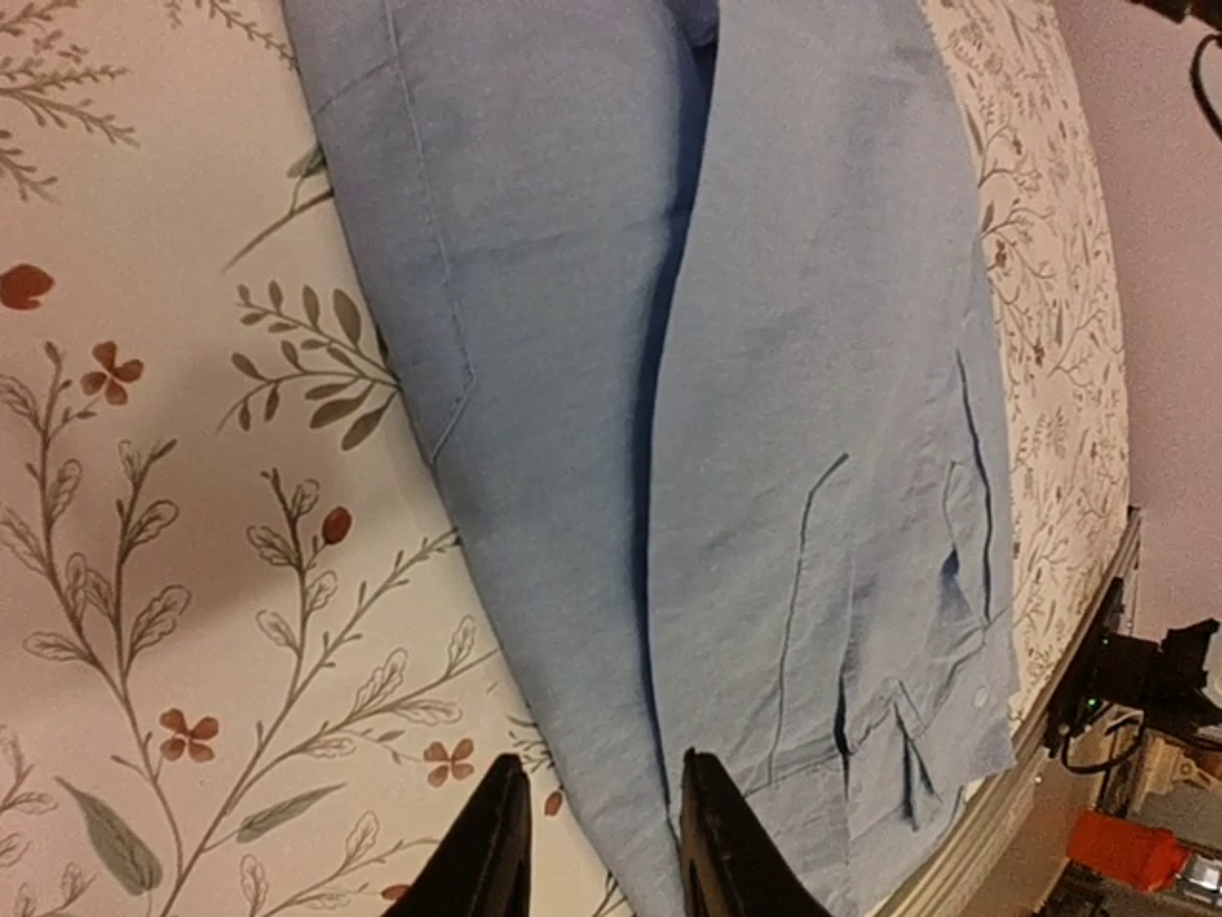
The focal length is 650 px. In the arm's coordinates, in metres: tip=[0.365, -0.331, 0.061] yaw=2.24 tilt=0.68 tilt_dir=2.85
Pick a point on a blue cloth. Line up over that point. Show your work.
Blue cloth: at (694, 352)
Spot straight below the gripper: (463, 656)
Offset right in the picture ≈ 0.060 m
Offset up in the picture ≈ 0.071 m
Picture right, in the arm's axes = (cos(yaw), sin(yaw)) = (cos(2.24), sin(2.24)) = (-0.620, 0.784)
Picture up, in the arm's axes = (-sin(yaw), cos(yaw)) = (-0.784, -0.620)
Move = offset right × picture right + offset up × picture up = 0.060 × (-0.620, 0.784) + 0.071 × (-0.784, -0.620) = (-0.093, 0.003) m
Goal = tip + move = (0.365, -0.331) + (-0.093, 0.003) = (0.272, -0.328) m
Length of the move = √((-0.093)² + 0.003²) = 0.093 m
Already lined up (within 0.02 m)? 0.093 ≥ 0.02, so no
